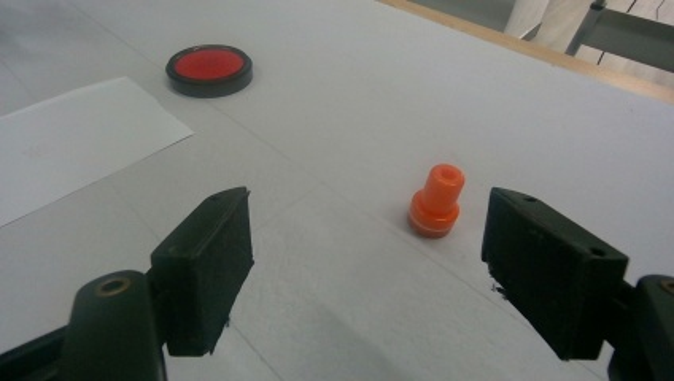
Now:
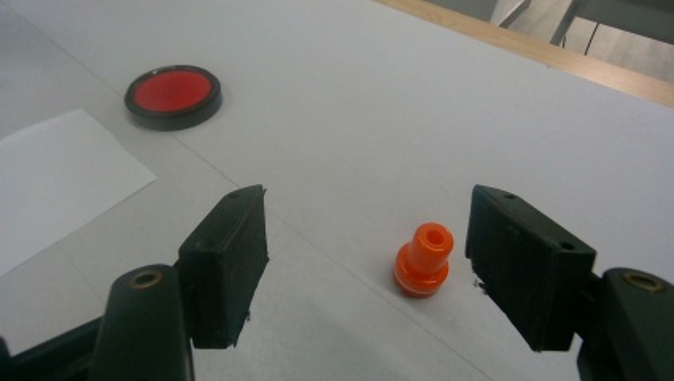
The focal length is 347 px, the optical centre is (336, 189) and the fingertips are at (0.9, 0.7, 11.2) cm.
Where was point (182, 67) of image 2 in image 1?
[219, 46]
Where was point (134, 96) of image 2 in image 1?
[175, 65]
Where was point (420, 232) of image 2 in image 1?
[434, 171]
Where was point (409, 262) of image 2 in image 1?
[423, 204]
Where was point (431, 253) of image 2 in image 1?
[445, 187]
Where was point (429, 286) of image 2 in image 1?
[443, 224]
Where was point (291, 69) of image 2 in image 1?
[316, 55]
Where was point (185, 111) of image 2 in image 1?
[220, 81]
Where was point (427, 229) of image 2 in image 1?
[441, 168]
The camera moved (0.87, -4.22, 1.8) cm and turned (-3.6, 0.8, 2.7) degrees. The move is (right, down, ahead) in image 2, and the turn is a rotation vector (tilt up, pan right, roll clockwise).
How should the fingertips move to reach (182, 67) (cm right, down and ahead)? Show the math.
Same point in image 1: (219, 46)
Lens distortion: small
Without the rotation = (219, 46) rotated by (3.6, -0.8, -2.7) degrees = (203, 25)
Shift in y = 25 - 67 = -42 px
Pixels from centre = 25 - 189 = -164 px
Depth = (focal length * move down - pixels from centre * move ahead) / shift = (347 * (-4.22) - (-164) * 1.8) / (-42) = (-1464.34 - (-295.2)) / (-42) = -1169.14 / (-42) = 27.8 cm
Right of the camera ≈ -12.5 cm
Down from the camera ≈ -9.9 cm
From the fingertips = (right, down, depth) - fingertips = (-12.5, -9.9, 27.8) - (0.9, 0.7, 11.2) = (-13.4, -10.6, 16.6) cm
Between the fingers? no
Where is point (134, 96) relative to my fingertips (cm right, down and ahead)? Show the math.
Same point in image 1: (175, 65)
Lens distortion: small
Without the rotation = (175, 65) rotated by (3.6, -0.8, -2.7) degrees = (159, 47)
Shift in y = 47 - 96 = -49 px
Pixels from centre = 47 - 189 = -142 px
Depth = (focal length * move down - pixels from centre * move ahead) / shift = (347 * (-4.22) - (-142) * 1.8) / (-49) = (-1464.34 - (-255.6)) / (-49) = -1208.74 / (-49) = 24.7 cm
Right of the camera ≈ -14.5 cm
Down from the camera ≈ -6.8 cm
From the fingertips = (right, down, depth) - fingertips = (-14.5, -6.8, 24.7) - (0.9, 0.7, 11.2) = (-15.4, -7.5, 13.5) cm
Between the fingers? no
